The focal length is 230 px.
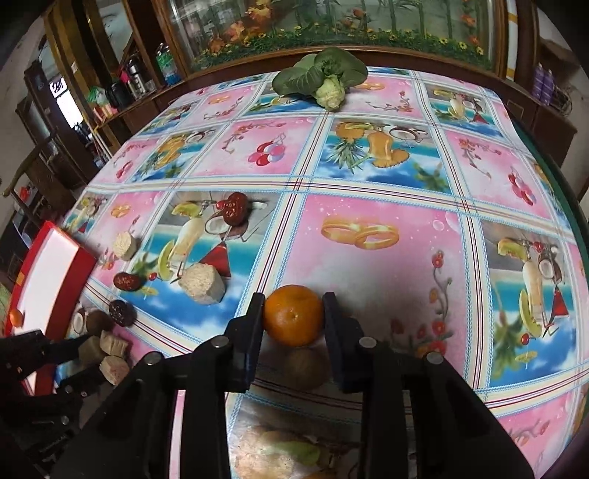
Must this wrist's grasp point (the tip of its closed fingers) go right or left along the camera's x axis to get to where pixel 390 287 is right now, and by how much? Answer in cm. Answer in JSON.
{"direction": "right", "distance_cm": 5.9}

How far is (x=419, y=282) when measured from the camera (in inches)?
4.91

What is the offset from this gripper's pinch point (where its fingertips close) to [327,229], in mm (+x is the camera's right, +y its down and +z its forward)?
(24, -46, 30)

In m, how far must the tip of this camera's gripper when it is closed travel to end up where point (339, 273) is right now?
0.035

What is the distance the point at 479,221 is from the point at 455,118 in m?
0.209

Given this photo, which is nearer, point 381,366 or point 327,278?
point 381,366

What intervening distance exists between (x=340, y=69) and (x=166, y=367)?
0.366 metres

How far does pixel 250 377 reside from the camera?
0.070 meters

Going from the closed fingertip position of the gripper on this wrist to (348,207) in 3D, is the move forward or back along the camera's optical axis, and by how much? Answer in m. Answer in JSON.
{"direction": "forward", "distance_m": 0.038}

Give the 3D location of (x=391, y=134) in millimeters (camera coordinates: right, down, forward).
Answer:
(113, -122, 217)

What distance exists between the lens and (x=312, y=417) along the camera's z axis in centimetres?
9.4

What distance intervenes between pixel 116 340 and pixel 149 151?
1.103 ft

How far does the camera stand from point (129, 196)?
0.250 meters

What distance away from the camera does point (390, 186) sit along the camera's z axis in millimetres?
172

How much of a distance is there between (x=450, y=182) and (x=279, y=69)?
1154 mm

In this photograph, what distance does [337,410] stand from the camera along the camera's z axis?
0.094 metres

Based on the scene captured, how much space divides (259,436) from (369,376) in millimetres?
79

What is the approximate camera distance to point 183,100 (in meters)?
0.460

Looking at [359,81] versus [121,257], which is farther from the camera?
[359,81]

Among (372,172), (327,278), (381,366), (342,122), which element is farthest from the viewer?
(342,122)

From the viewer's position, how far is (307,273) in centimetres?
14.3

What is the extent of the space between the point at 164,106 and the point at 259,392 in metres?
1.588

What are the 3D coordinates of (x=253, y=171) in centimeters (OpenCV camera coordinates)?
(-3.8, -7.1, 21.5)

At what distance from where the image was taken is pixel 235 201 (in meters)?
0.169

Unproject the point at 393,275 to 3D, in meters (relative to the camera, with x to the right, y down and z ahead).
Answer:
(0.063, 0.020, 0.131)

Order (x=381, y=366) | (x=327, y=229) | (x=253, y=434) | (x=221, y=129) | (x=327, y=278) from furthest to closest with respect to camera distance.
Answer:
(x=221, y=129) > (x=327, y=229) > (x=327, y=278) > (x=253, y=434) > (x=381, y=366)
